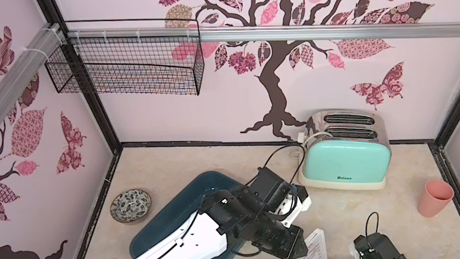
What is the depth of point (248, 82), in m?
1.10
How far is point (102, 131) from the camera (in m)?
1.18
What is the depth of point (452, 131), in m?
1.21
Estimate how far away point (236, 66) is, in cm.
105.2
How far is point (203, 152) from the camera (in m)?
1.23
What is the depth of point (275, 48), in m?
1.01
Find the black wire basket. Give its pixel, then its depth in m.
(115, 57), 0.963 m
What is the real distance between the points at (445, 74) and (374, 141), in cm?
35.6
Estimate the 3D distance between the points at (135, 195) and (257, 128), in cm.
47.2
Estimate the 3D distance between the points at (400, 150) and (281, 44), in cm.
57.5
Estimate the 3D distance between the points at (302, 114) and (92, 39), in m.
0.68
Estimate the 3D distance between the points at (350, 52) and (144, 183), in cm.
77.2
